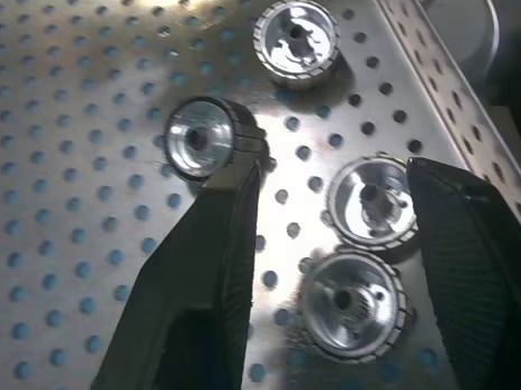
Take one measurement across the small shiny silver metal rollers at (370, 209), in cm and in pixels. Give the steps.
Actual size ≈ 3.6 cm
Edge pixels: (359, 158), (379, 248)
Size in the image = √((379 - 359)² + (248 - 158)²) = 92 px
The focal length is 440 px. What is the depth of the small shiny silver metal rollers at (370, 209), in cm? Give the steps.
Distance = focal length · actual size / size in the image = 440 · 3.6 / 92 = 17.2 cm
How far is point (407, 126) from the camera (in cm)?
18.9
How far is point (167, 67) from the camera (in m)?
0.220
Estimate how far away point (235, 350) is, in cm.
7.1
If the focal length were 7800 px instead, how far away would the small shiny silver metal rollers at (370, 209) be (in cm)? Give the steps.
Distance = focal length · actual size / size in the image = 7800 · 3.6 / 92 = 305.2 cm
